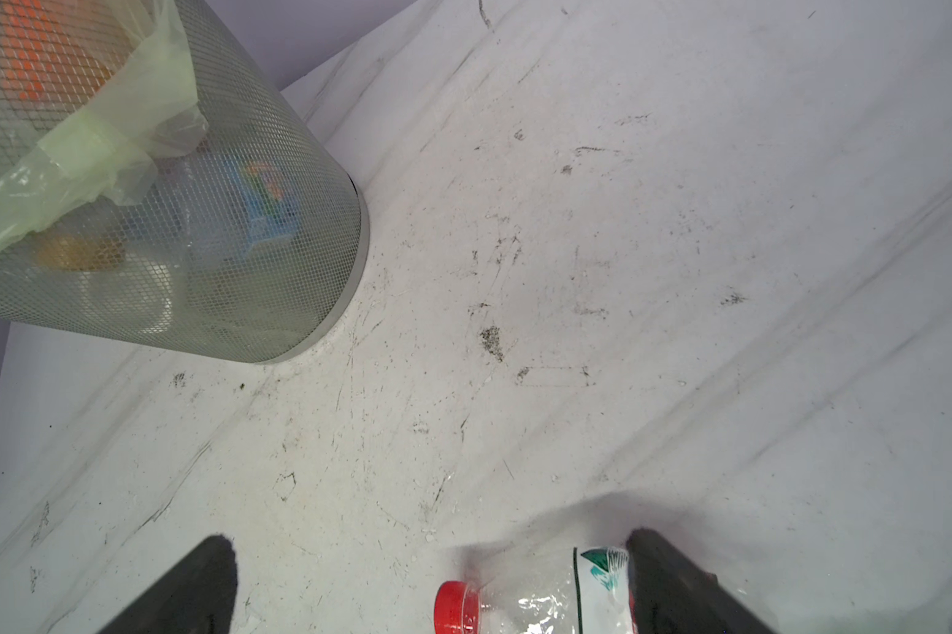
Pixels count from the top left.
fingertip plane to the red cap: 82 millimeters
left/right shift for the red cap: 21 millimeters to the right
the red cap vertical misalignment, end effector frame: 164 millimeters down
